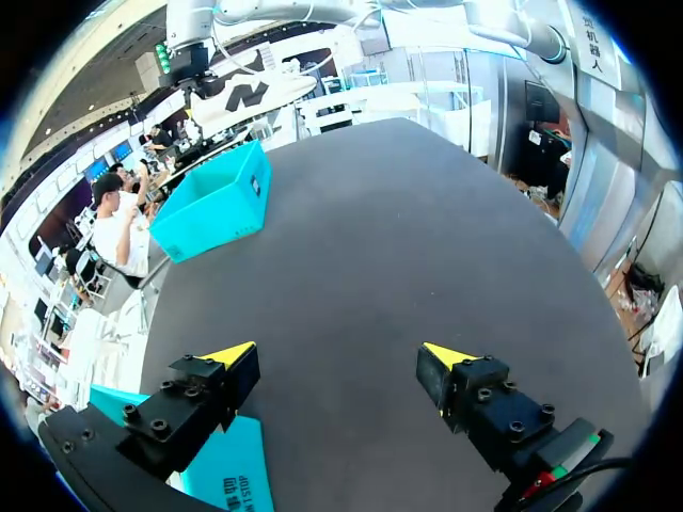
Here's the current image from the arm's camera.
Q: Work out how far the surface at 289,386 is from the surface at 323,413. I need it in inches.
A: Going straight from the surface at 289,386 to the surface at 323,413 covers 2.4 inches.
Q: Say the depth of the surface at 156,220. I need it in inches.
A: Measured from the camera, the surface at 156,220 is 18.2 inches away.
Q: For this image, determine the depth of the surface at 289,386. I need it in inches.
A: Seen from the camera, the surface at 289,386 lies at a depth of 10.5 inches.
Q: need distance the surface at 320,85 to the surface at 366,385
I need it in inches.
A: Between the surface at 320,85 and the surface at 366,385, the distance is 147.9 inches.
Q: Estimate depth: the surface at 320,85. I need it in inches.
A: The z-distance from the camera to the surface at 320,85 is 105.8 inches.
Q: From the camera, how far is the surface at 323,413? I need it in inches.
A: The surface at 323,413 appears at a camera distance of 9.3 inches.
